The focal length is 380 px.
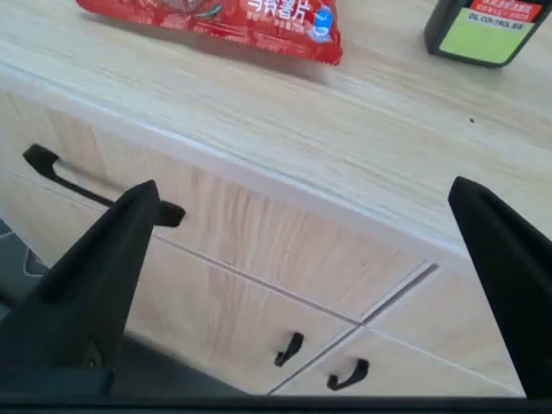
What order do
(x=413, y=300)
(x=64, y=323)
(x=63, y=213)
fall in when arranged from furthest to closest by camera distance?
1. (x=63, y=213)
2. (x=413, y=300)
3. (x=64, y=323)

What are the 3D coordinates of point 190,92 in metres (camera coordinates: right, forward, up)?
(-0.053, 0.235, 0.071)

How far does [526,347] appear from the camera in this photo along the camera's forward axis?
0.084 meters

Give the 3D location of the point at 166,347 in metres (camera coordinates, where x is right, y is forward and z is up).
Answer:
(-0.253, 0.877, -0.326)

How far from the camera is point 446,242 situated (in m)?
0.206

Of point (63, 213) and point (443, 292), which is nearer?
point (443, 292)

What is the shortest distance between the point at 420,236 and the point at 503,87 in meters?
0.160

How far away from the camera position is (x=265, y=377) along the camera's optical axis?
700 mm

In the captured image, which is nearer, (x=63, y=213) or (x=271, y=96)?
(x=271, y=96)

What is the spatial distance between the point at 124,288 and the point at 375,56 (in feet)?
0.834

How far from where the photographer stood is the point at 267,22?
22.9cm

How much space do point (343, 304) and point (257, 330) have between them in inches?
7.40

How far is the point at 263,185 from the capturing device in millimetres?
221

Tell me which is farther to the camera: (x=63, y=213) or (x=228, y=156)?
(x=63, y=213)

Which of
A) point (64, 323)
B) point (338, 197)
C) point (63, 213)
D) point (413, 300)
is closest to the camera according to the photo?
point (64, 323)

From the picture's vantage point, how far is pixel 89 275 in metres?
0.080

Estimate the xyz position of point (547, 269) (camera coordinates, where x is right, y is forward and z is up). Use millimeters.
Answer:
(60, 83, -14)

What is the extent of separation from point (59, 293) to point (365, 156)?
0.612 ft

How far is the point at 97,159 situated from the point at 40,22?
95 mm

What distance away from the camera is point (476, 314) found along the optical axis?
0.255 m

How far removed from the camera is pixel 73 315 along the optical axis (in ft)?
0.230

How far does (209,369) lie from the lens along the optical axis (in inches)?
34.35

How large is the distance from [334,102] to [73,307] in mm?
211
